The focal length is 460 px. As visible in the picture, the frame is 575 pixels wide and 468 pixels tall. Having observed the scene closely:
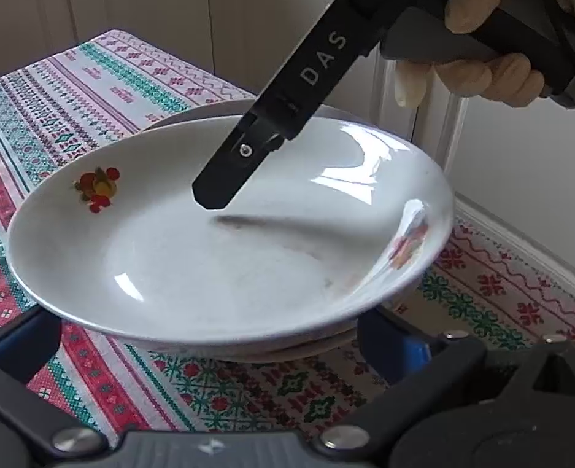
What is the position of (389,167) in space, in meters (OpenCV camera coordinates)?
(0.044, -0.027, 0.190)

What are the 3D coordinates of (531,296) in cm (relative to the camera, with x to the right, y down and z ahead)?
(14.0, 3.7, 23.3)

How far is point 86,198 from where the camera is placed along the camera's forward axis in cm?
18.4

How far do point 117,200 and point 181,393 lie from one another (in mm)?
91

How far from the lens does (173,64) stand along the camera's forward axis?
422 mm

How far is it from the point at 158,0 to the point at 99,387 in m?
1.042

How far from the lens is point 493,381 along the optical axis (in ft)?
0.286

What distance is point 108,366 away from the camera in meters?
0.201

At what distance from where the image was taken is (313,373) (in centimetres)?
20.5

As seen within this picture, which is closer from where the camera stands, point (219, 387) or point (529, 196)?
point (219, 387)

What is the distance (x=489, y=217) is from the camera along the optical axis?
82.2cm

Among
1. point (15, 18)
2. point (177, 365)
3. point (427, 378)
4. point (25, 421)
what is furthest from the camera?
point (15, 18)

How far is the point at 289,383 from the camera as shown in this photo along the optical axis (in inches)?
7.92

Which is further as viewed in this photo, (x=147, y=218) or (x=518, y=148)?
(x=518, y=148)

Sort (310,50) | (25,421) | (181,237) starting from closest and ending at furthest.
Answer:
1. (25,421)
2. (310,50)
3. (181,237)

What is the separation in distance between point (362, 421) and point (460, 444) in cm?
1.7

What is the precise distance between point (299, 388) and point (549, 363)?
0.432ft

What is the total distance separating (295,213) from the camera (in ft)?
0.637

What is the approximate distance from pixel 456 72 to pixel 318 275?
0.104 meters

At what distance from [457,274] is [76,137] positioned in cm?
29.9

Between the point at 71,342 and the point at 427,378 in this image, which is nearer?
the point at 427,378

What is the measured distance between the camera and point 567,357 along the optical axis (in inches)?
3.23

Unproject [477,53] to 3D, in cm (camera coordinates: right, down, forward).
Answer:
(8.5, -7.5, 17.6)
